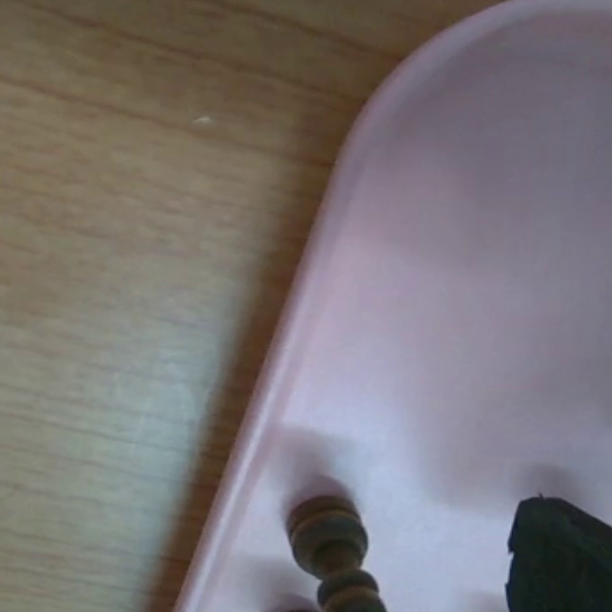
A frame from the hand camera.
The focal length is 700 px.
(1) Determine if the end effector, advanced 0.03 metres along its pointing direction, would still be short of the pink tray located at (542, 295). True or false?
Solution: true
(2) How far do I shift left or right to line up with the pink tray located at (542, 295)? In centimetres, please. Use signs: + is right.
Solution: 6.0
